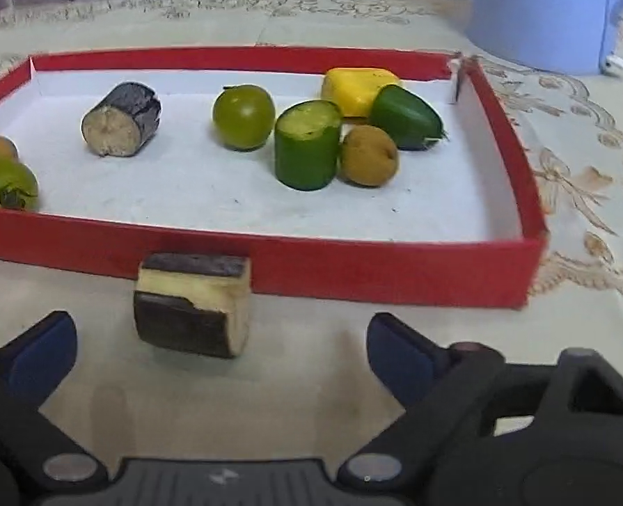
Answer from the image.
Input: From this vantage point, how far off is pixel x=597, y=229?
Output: ~9.2 in
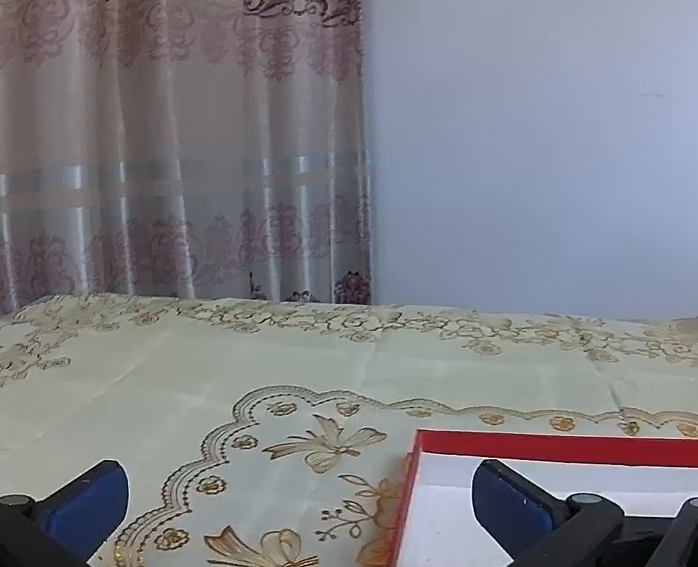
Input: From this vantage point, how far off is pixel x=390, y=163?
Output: ~50.8 in
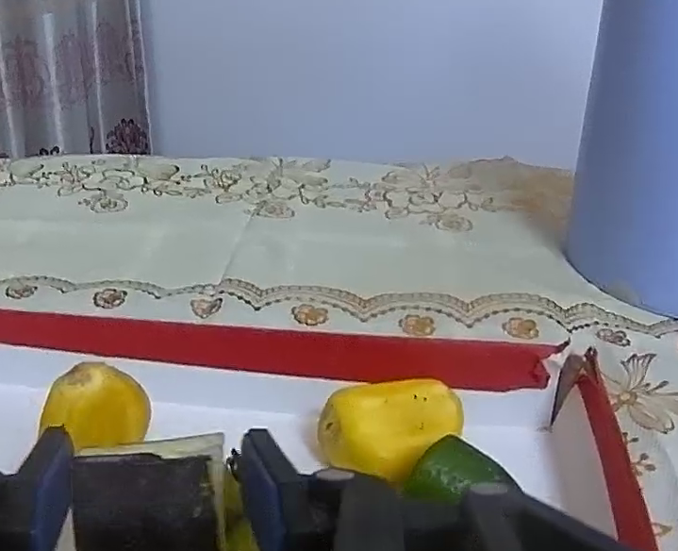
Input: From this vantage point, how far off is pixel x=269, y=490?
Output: ~4.0 in
